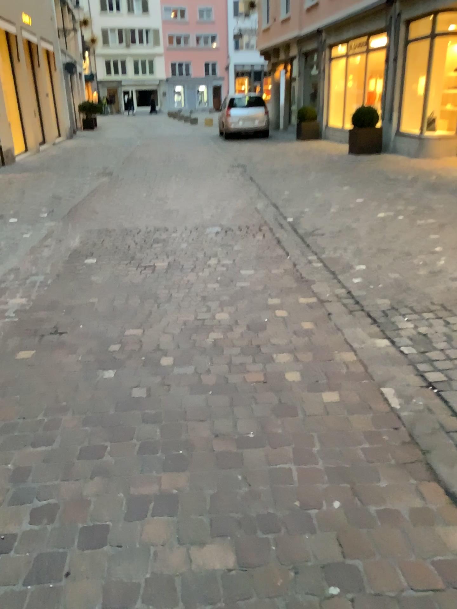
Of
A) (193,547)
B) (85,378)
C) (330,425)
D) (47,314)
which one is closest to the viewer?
(193,547)

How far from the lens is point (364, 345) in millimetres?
2867

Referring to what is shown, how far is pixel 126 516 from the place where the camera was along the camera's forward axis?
1.66 metres

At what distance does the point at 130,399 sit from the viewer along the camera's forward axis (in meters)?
2.36

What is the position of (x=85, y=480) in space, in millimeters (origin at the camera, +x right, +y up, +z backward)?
(-520, -670, -1838)

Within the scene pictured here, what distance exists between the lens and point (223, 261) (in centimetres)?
446

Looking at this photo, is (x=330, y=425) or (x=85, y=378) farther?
(x=85, y=378)

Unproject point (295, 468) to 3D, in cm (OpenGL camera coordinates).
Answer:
(25, -64, -187)

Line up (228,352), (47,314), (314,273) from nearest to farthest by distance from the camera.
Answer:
(228,352) < (47,314) < (314,273)

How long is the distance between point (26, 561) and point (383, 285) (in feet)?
9.84

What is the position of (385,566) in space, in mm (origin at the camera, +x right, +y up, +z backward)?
(462, -785, -1466)

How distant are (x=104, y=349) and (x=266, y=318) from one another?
104cm

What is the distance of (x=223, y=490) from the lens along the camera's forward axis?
1.77 metres

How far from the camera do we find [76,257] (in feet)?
15.6

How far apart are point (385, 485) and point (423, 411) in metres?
0.55

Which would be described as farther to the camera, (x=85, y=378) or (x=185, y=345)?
(x=185, y=345)

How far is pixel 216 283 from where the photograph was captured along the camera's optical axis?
392cm

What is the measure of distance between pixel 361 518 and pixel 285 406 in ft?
2.30

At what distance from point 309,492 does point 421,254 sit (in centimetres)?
320

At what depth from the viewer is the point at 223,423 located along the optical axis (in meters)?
2.16

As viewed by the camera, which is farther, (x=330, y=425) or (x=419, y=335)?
(x=419, y=335)

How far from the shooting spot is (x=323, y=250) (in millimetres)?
4758

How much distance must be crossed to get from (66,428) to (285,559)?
1114 millimetres
